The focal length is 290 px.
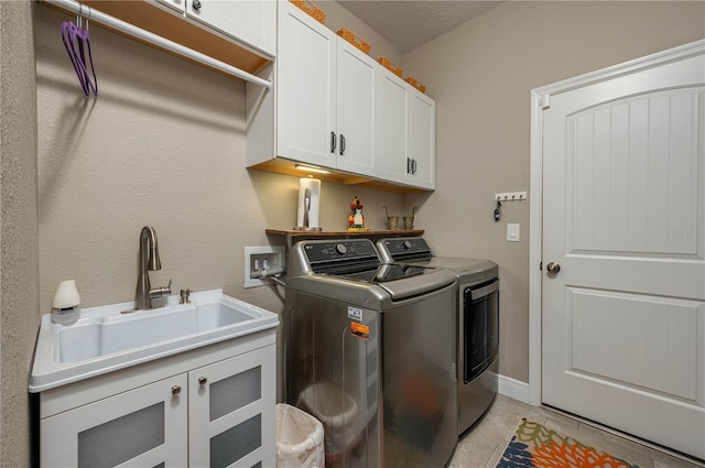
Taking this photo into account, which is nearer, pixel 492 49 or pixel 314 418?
pixel 314 418

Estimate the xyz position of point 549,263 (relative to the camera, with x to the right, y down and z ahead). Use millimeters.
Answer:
(1342, 203, 1979)

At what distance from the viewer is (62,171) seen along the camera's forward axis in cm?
112

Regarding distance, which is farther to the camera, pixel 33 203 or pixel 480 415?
pixel 480 415

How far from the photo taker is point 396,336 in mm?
1190

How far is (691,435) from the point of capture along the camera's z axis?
1.54 m

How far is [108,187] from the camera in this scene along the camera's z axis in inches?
47.6

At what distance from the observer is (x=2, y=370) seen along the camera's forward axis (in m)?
0.50

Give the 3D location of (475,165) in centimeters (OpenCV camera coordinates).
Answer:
(98, -54, 230)

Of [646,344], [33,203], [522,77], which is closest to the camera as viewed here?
[33,203]

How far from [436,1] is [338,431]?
279 centimetres

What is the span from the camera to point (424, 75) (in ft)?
8.59

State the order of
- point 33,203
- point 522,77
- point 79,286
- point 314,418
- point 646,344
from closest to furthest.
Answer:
point 33,203
point 79,286
point 314,418
point 646,344
point 522,77

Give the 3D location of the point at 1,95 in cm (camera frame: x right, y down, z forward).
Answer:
(-64, -25, 53)

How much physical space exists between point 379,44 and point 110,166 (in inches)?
89.4

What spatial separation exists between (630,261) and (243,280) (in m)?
2.25

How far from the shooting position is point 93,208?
118 cm

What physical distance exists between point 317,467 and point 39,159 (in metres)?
1.64

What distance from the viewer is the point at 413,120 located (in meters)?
2.29

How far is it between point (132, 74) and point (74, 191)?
1.85ft

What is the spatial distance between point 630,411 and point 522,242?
1.13 meters

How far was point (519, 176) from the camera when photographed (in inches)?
82.3
